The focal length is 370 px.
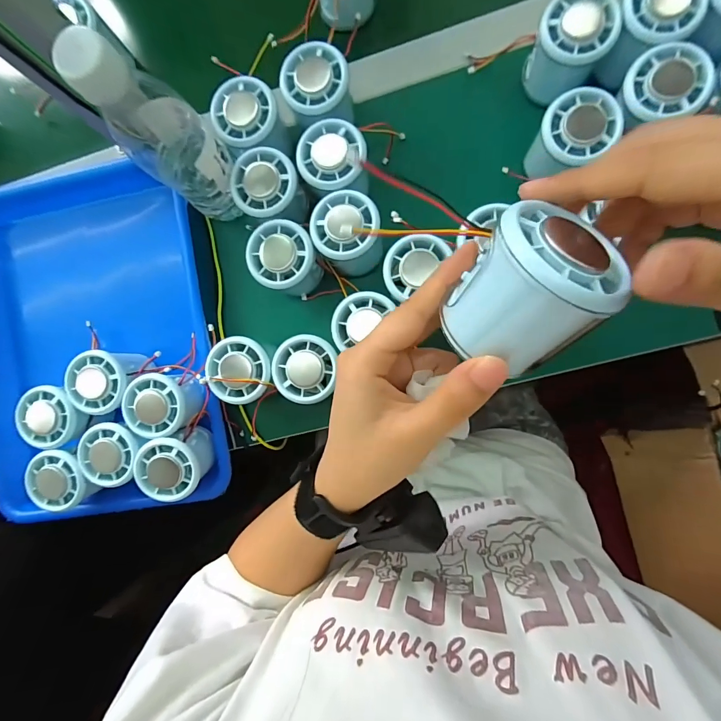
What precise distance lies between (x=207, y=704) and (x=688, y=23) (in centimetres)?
56.1

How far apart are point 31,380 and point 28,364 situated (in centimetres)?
1.8

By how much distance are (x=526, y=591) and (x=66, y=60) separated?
1.339ft

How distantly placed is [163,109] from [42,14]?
0.248ft

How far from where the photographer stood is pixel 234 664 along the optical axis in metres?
0.237

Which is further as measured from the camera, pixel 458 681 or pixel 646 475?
pixel 646 475

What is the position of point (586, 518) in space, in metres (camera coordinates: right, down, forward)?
(0.259, 0.181, 0.424)

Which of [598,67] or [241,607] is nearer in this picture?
[241,607]

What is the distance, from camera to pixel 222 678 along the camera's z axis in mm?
229

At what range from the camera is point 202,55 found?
93.5cm

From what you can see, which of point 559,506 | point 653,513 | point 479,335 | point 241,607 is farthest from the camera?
point 653,513

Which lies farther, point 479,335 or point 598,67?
point 598,67

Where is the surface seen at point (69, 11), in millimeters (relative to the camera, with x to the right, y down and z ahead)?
(-255, -306, 324)

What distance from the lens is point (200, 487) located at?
350 mm

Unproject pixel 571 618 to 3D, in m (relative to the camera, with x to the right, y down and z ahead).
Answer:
(0.121, 0.148, 0.212)

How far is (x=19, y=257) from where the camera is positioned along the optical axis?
0.408 m

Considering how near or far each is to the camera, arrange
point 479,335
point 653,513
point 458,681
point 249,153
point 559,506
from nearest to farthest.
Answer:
point 479,335 → point 458,681 → point 249,153 → point 559,506 → point 653,513

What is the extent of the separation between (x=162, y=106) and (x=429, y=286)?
267 mm

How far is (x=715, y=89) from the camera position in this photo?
273mm

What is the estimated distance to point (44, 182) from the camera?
0.402 m

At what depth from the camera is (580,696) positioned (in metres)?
0.177

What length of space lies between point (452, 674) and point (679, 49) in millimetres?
441

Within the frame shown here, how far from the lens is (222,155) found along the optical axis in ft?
1.005
